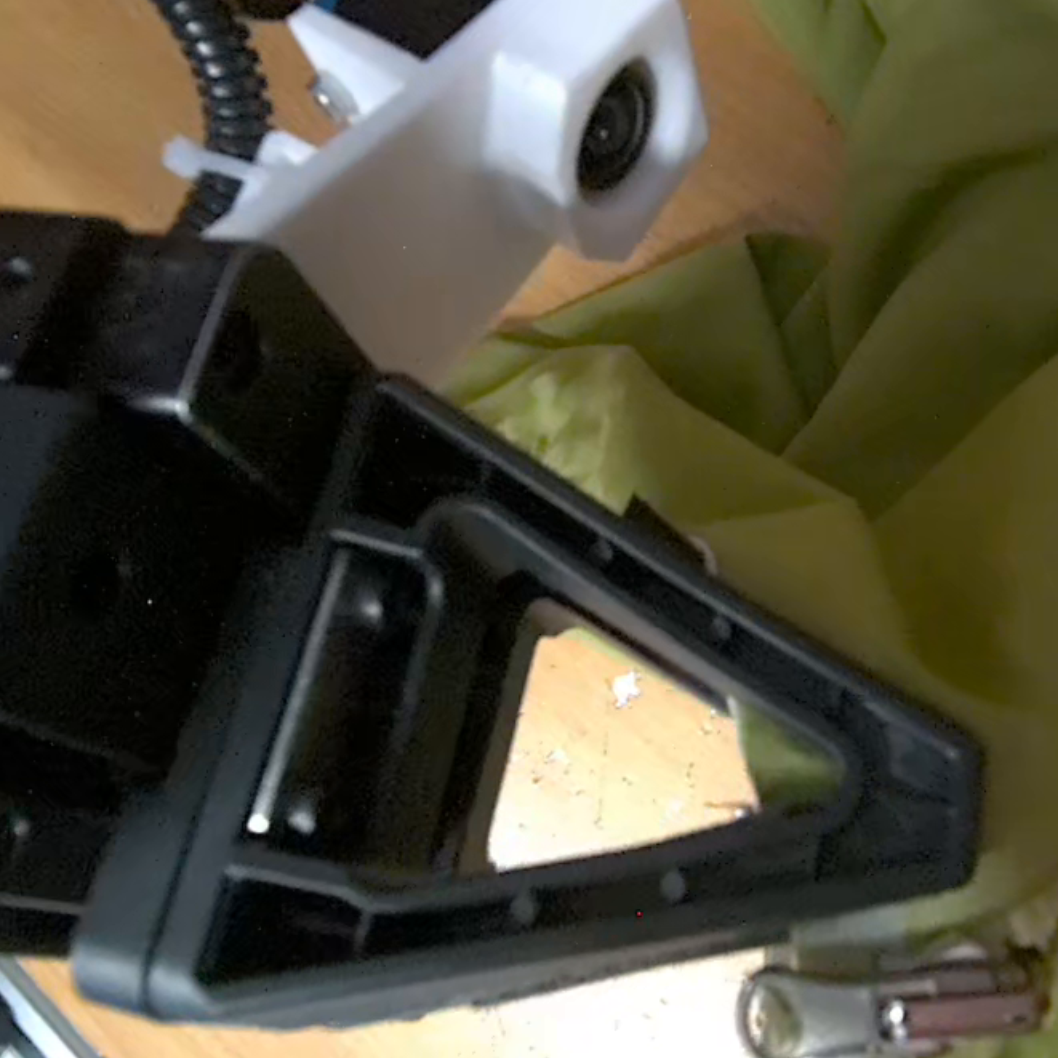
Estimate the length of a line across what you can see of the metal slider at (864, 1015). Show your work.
Physical size ≈ 3.2 cm
Edges: (738, 1024), (1048, 1004)
Apparent size = √((1048 − 738)² + (1024 − 1004)²) = 311 px
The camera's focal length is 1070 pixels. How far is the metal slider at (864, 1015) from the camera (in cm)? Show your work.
Depth = focal length × physical size ÷ apparent size = 1070 × 3.2 ÷ 311 = 11.0 cm
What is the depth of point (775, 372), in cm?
33.9
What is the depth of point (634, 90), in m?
0.16
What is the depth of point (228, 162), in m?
0.16
